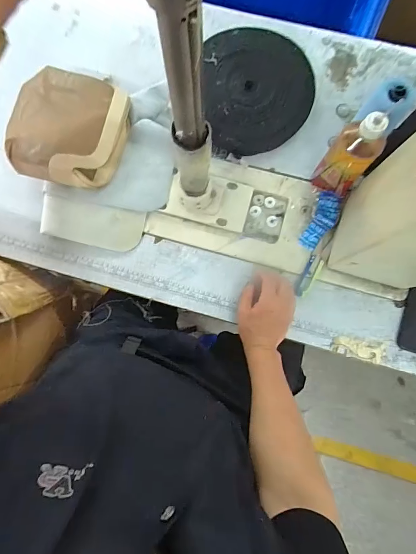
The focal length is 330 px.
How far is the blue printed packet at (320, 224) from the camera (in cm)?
58.5
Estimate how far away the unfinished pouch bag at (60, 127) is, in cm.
58.2
